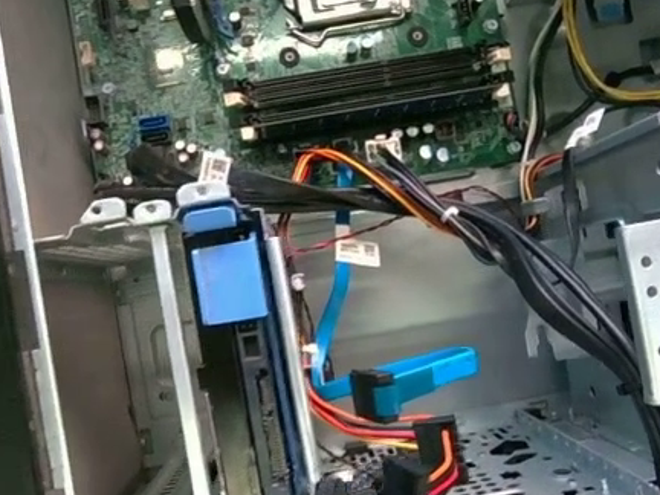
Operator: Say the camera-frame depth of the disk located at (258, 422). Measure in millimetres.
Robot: 204 millimetres
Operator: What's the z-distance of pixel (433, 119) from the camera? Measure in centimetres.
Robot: 35.1 centimetres
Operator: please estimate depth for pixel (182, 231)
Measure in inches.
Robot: 8.2 inches
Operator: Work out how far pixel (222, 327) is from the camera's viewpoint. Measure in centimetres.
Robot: 20.4 centimetres
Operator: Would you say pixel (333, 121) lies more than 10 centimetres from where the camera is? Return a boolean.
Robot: true
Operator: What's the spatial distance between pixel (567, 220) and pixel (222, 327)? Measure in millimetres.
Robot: 172 millimetres
